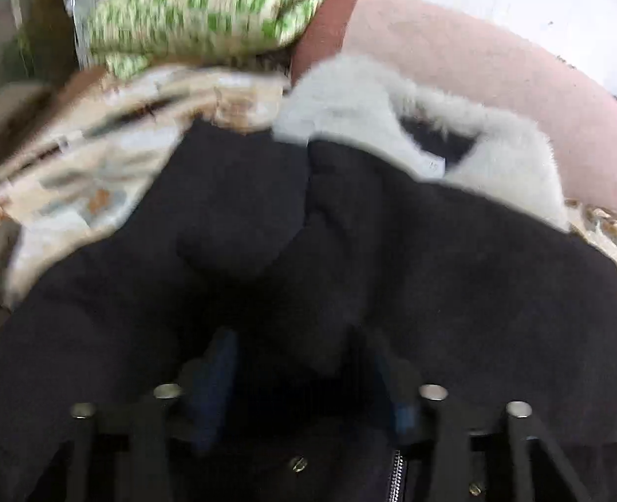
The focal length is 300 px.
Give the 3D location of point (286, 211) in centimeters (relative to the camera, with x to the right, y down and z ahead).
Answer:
(-1.4, -2.6, 19.8)

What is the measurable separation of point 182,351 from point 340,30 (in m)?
0.497

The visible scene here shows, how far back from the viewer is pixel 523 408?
6.3cm

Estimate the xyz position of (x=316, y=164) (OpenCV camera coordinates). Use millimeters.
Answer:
(6, -64, 218)

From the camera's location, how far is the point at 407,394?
7.7 cm

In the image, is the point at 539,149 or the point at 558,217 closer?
the point at 558,217

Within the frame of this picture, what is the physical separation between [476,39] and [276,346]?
52.9cm

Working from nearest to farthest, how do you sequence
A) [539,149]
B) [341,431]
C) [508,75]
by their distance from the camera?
[341,431]
[539,149]
[508,75]

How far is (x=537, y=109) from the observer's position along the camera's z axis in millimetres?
342

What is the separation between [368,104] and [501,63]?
295 mm

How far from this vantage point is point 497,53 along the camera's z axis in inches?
13.48

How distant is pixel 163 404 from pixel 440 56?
1.692ft

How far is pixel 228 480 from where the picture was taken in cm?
12.5

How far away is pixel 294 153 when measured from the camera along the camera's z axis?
231 mm

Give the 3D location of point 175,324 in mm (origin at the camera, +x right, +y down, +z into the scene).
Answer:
(-84, 47, 175)

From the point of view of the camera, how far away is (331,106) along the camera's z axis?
0.279 m

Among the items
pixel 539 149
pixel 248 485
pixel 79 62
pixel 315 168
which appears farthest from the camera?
pixel 79 62

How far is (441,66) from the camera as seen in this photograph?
0.371 metres

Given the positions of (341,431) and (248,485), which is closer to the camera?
(248,485)

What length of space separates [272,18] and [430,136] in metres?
0.269

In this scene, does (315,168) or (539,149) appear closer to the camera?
(315,168)

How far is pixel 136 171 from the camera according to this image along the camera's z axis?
1.006 ft

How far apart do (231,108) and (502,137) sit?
36.3cm
